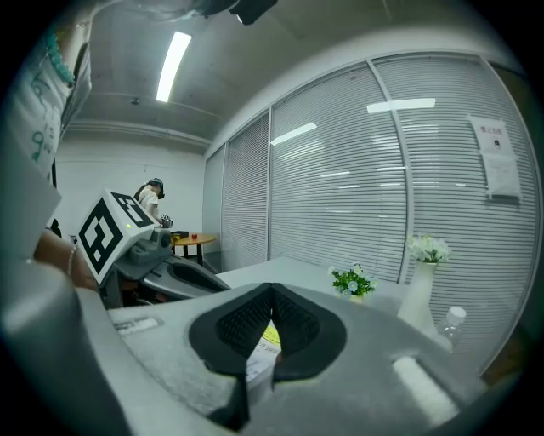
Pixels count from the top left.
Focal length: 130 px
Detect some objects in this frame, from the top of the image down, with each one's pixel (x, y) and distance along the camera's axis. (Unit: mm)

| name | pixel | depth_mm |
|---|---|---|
| round wooden table | [202, 238] | 1770 |
| small potted plant | [352, 284] | 372 |

